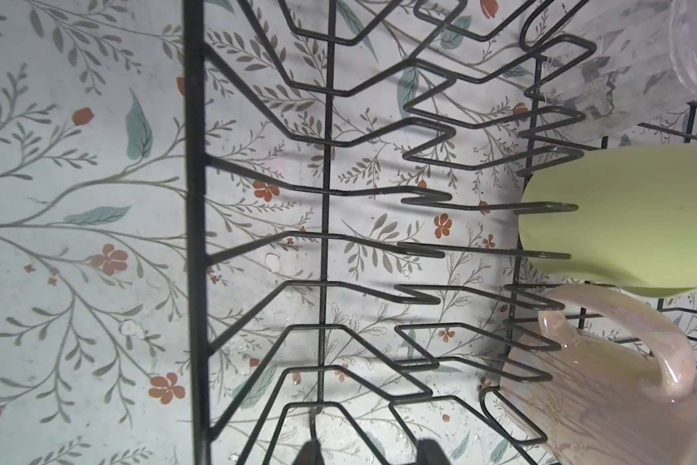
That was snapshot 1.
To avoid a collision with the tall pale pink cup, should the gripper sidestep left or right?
left

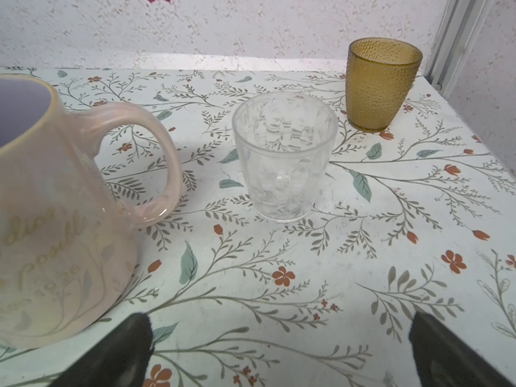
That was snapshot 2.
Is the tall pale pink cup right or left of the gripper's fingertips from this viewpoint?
left

